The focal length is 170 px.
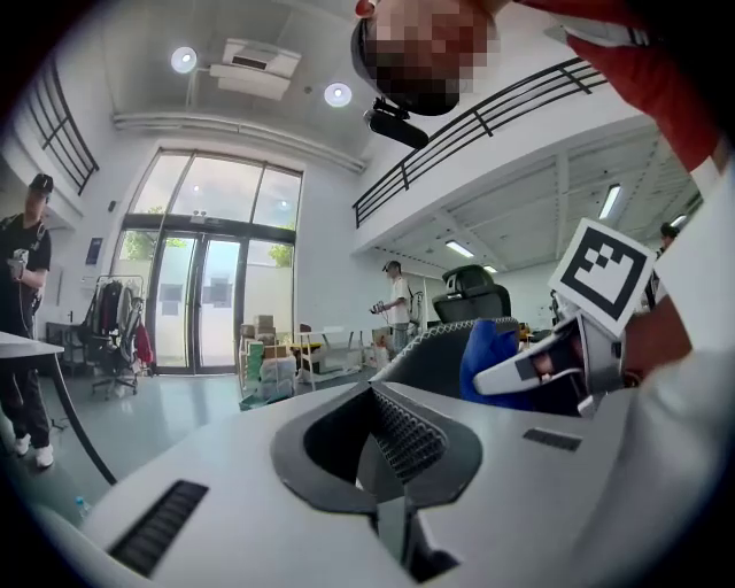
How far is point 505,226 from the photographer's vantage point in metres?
3.017

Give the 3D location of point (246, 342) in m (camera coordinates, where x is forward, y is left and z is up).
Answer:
(2.031, 1.660, -0.651)

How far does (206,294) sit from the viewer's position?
233.0cm

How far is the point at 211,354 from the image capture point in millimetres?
2257

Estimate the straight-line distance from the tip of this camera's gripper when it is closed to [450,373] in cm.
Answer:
17.6

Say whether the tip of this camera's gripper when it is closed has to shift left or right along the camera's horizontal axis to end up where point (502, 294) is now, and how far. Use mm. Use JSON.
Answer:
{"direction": "right", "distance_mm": 637}

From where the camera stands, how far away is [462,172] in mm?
1825

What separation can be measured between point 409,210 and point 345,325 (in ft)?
8.047

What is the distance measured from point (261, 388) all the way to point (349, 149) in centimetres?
531.8

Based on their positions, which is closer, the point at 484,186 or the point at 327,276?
the point at 484,186

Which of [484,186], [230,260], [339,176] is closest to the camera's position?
[484,186]

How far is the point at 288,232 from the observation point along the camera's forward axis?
3249 millimetres

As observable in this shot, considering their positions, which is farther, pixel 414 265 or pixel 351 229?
pixel 414 265

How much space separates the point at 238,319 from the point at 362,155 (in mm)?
4725

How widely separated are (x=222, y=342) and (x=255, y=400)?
1572mm

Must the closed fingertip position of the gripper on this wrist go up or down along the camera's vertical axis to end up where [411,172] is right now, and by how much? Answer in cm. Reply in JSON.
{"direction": "up", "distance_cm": 217.1}

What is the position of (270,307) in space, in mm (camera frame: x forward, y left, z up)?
(2943, 1806, -226)

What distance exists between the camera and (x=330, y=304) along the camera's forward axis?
132.99 inches

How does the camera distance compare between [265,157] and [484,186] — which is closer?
[484,186]

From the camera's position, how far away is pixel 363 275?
3.935 meters

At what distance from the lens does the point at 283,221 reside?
3236 mm

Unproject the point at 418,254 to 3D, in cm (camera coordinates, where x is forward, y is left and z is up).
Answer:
(470.3, -140.2, 114.3)

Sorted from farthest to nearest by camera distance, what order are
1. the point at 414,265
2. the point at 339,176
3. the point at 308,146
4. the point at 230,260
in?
1. the point at 414,265
2. the point at 339,176
3. the point at 308,146
4. the point at 230,260

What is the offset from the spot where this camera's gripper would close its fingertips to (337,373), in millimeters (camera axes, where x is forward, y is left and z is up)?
(2675, 546, -1294)

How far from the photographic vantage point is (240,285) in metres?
2.683

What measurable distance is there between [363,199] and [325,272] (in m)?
1.959

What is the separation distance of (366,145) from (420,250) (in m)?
3.113
